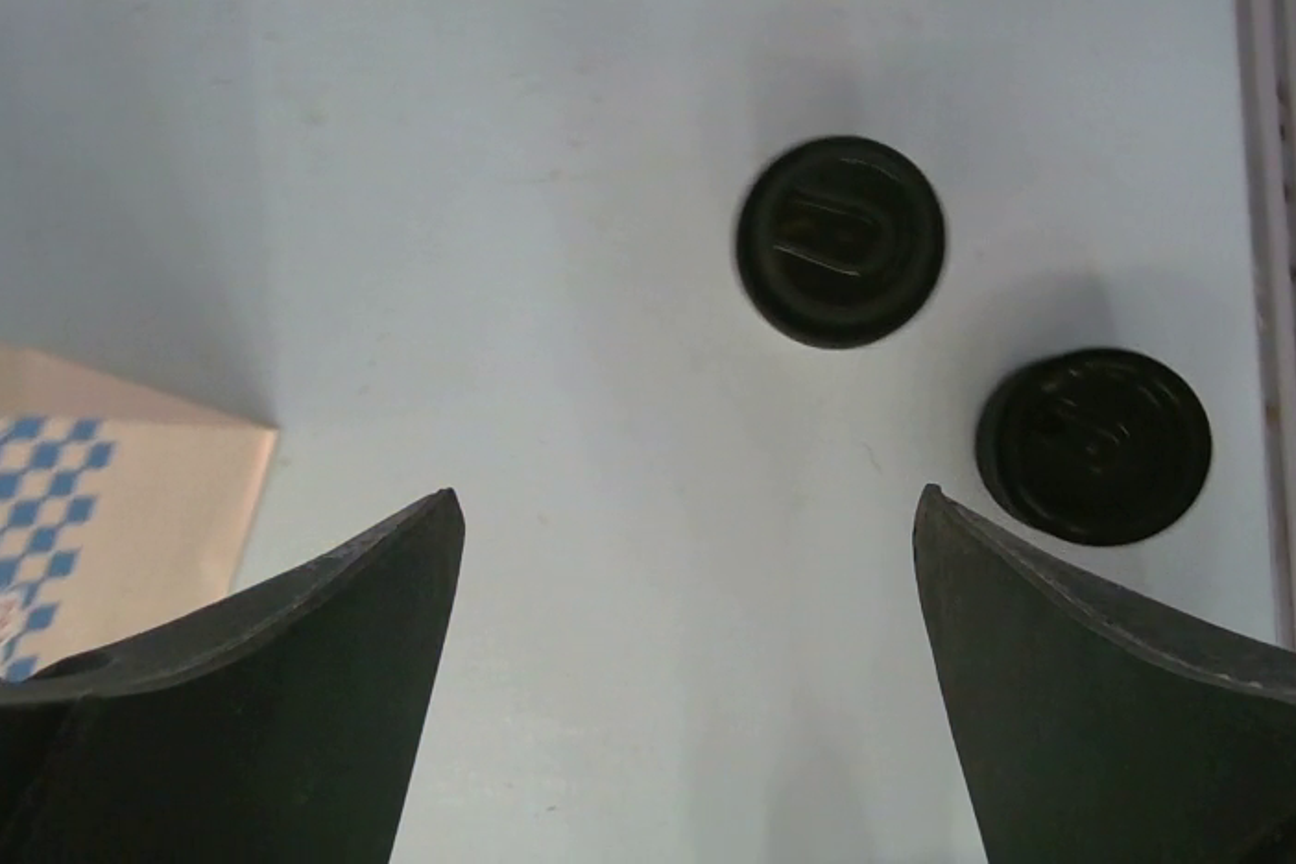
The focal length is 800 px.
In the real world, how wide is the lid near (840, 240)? 0.084 m.
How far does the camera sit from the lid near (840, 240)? 0.320 m.
